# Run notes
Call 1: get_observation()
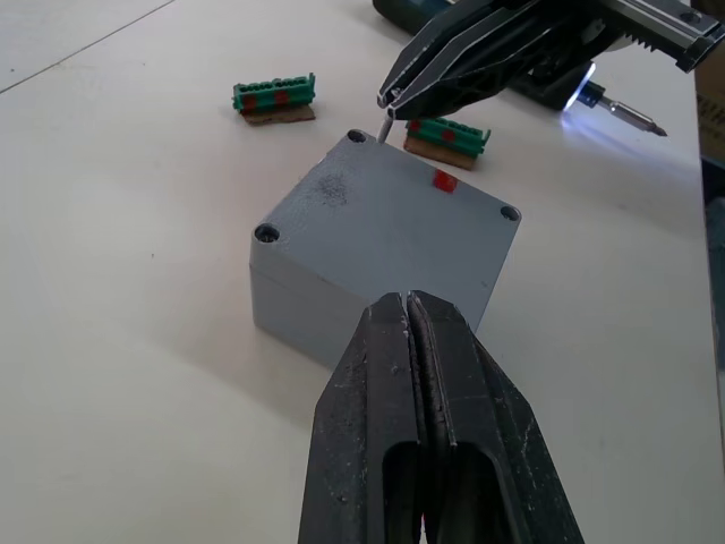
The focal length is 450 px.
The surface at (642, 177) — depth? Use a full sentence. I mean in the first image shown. The surface at (642, 177) appears at a camera distance of 304 mm.
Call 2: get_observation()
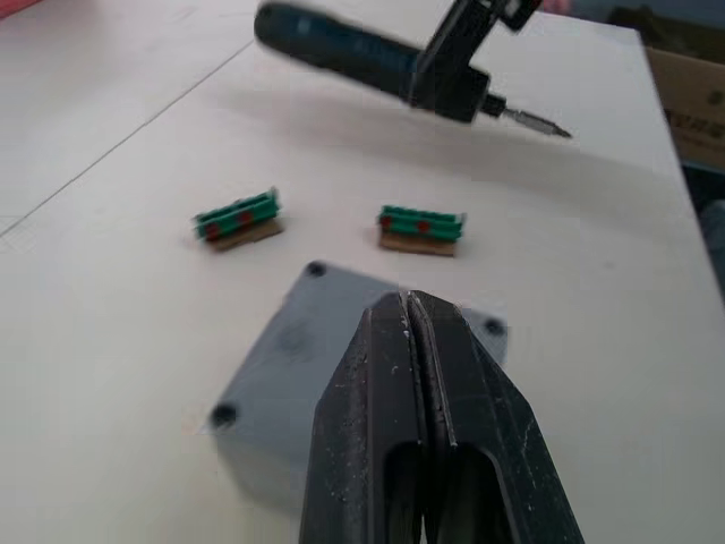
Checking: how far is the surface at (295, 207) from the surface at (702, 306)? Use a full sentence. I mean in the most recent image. Taking depth into account, the surface at (295, 207) and the surface at (702, 306) are 242 mm apart.
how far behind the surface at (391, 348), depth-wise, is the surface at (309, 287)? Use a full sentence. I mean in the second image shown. The range offset of the surface at (309, 287) beyond the surface at (391, 348) is 90 mm.
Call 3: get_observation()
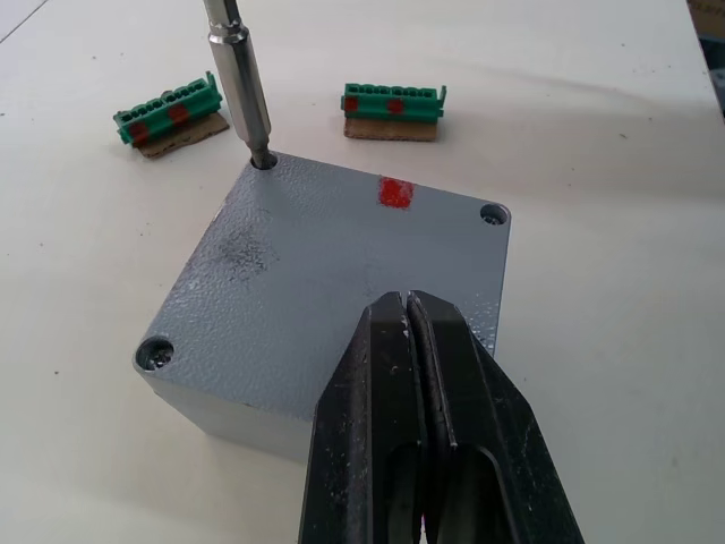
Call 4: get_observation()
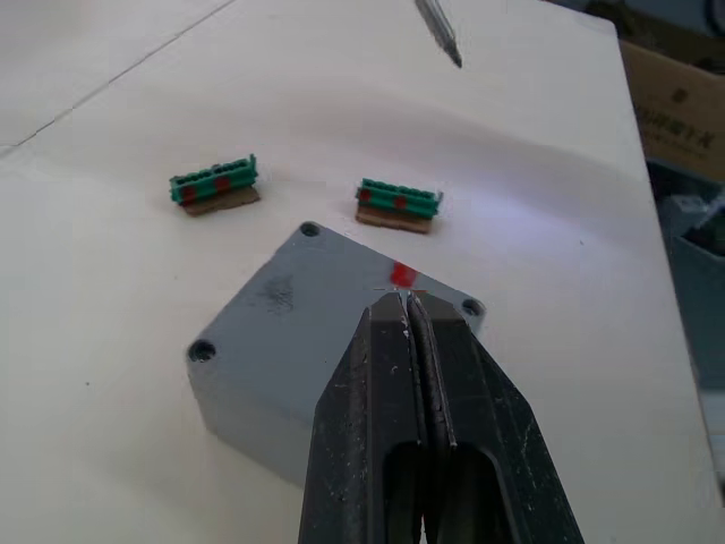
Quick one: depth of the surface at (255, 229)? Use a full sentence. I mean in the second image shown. Looking through the camera, the surface at (255, 229) is about 253 mm away.
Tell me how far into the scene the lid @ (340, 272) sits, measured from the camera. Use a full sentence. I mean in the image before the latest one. The lid @ (340, 272) has a depth from the camera of 110 mm.
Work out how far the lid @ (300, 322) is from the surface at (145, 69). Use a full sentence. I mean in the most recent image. The straight-line distance between the lid @ (300, 322) and the surface at (145, 69) is 277 mm.
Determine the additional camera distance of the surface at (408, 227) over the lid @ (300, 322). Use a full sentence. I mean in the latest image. The surface at (408, 227) sits deeper in the scene than the lid @ (300, 322), by 114 mm.
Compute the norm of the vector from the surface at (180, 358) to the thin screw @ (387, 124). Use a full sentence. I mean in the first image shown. The surface at (180, 358) and the thin screw @ (387, 124) sit about 119 mm from each other.
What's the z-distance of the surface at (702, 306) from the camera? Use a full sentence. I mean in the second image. The z-distance from the camera to the surface at (702, 306) is 247 mm.
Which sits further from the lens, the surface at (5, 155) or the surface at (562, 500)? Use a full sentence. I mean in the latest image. Out of the surface at (562, 500) and the surface at (5, 155), the one further from the camera is the surface at (5, 155).
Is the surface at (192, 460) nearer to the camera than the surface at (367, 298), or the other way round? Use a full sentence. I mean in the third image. In the comparison between the surface at (367, 298) and the surface at (192, 460), the closer to the camera is the surface at (367, 298).
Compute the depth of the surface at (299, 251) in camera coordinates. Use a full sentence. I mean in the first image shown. The surface at (299, 251) is at a depth of 140 mm.
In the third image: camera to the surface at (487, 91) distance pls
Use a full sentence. The camera sees the surface at (487, 91) at a depth of 241 mm.
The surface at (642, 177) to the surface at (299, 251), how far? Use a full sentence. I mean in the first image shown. The actual distance between the surface at (642, 177) and the surface at (299, 251) is close to 275 mm.
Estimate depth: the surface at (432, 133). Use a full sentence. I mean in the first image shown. The surface at (432, 133) sits 261 mm from the camera.
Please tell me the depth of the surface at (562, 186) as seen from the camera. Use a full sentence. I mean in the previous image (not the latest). The distance from the camera to the surface at (562, 186) comes out to 208 mm.
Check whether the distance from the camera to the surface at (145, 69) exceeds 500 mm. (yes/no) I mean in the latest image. No
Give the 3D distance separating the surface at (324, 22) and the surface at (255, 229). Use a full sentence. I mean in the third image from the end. A straight line from the surface at (324, 22) to the surface at (255, 229) would be 151 mm long.
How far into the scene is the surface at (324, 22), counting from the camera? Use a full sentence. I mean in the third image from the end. By my estimate, the surface at (324, 22) is 292 mm from the camera.
